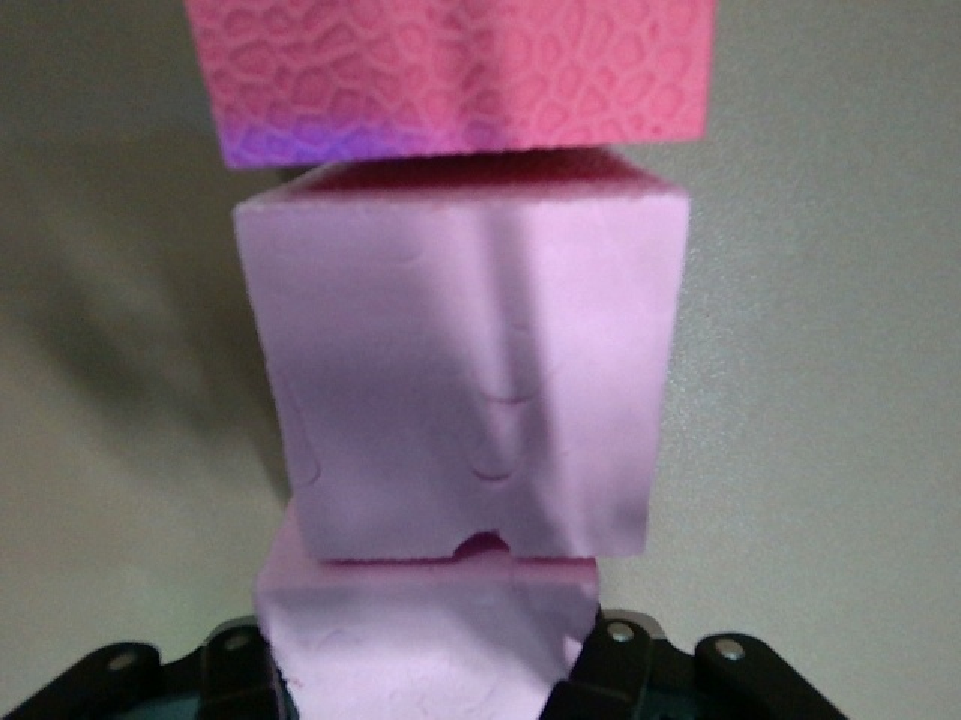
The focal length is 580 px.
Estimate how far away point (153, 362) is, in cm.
15.1
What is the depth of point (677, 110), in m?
0.07
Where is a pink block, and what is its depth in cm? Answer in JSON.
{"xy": [322, 81], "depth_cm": 6.7}
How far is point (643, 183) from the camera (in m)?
0.08
